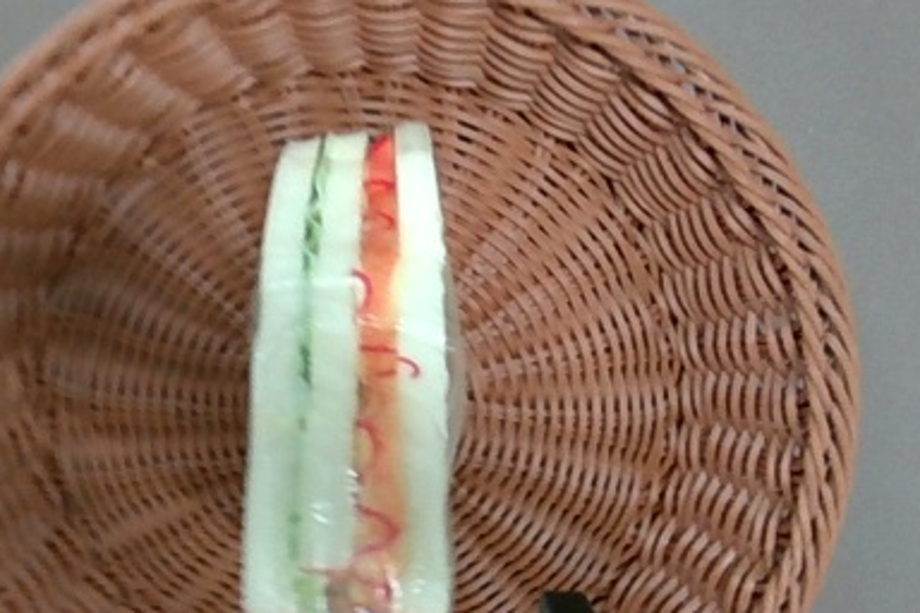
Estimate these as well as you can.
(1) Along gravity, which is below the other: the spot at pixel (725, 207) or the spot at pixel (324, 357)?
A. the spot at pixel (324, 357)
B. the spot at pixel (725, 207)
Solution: B
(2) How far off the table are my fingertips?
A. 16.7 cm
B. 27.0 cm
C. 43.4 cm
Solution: A
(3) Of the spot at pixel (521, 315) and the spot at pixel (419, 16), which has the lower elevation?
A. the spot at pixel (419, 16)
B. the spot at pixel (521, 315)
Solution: B
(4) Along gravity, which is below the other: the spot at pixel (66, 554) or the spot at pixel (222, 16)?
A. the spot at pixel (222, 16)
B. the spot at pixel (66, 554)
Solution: B
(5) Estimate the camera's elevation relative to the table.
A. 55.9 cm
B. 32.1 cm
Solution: B
